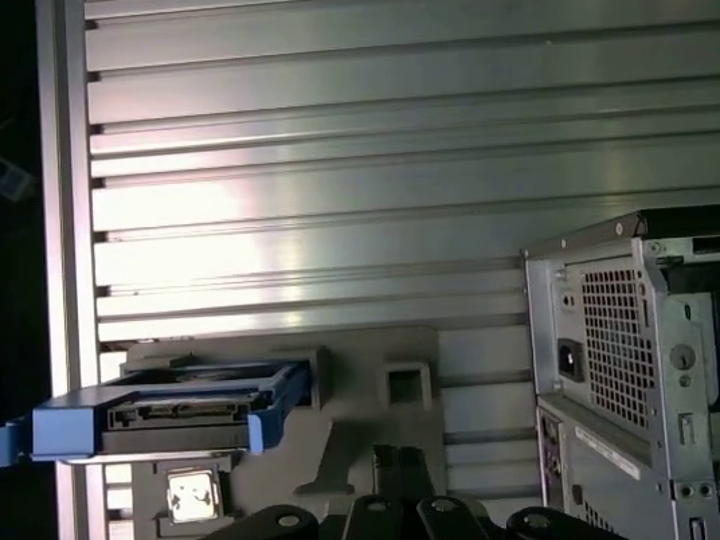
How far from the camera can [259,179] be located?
1.259 ft

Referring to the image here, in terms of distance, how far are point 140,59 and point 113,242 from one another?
0.450 ft

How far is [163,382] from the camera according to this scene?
0.998ft

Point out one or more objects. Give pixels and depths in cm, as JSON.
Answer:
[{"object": "disk", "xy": [159, 419], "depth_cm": 22.2}, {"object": "metal table", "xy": [336, 140], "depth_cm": 38.3}, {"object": "grey stand", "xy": [362, 419], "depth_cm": 36.9}]

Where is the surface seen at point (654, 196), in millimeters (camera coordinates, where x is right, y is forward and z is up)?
(209, 373, 52)

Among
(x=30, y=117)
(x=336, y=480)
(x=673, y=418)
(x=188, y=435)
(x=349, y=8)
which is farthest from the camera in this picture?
(x=30, y=117)

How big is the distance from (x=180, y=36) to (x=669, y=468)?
0.400 m

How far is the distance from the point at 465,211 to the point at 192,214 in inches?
7.72

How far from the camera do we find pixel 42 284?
4.032ft

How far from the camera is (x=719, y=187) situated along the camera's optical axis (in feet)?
1.221

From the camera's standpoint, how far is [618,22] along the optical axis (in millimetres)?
379

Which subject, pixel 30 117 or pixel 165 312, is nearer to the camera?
pixel 165 312

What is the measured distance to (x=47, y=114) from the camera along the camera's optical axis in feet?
1.276

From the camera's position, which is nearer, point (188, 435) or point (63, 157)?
point (188, 435)

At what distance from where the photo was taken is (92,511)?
37.8 centimetres

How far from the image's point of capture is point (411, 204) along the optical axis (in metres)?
0.379

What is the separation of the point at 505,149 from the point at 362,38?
13.2 cm

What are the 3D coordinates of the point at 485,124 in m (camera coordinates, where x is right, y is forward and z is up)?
(0.090, 0.379, 0.105)
